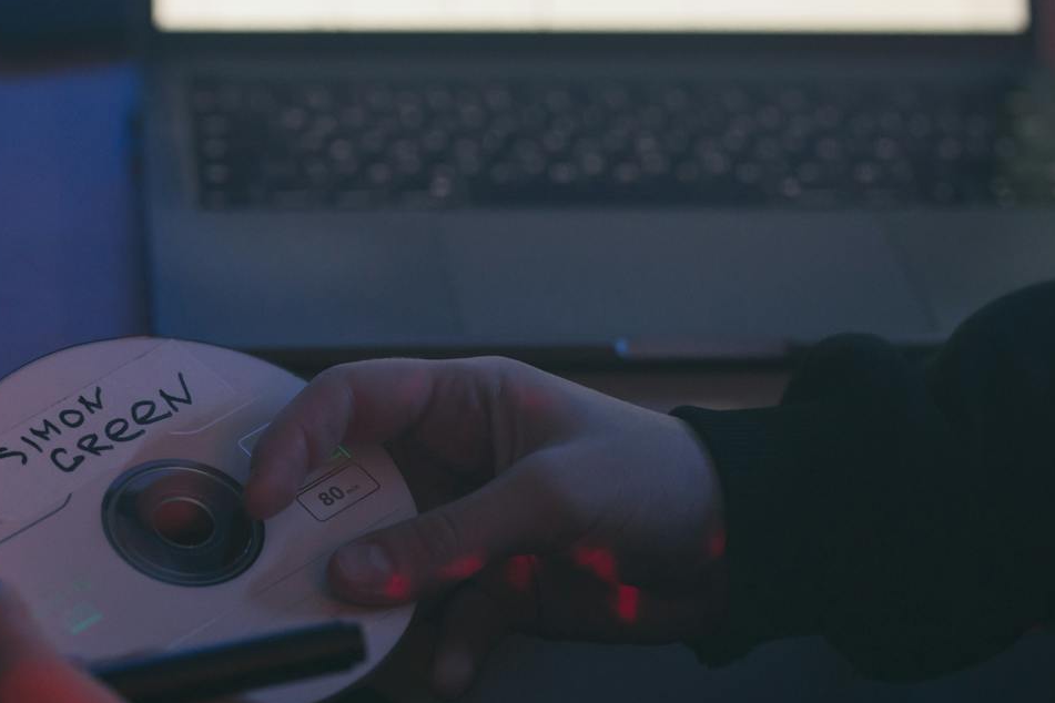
| point-to-point distance the laptop keyboard near (622, 143)–the laptop trackpad near (679, 279) | 71 mm |
| distance camera to the laptop keyboard near (622, 143) | 695 mm |
| the laptop trackpad z-depth | 645 mm |
| sensor-to-cd disc distance | 544 mm |
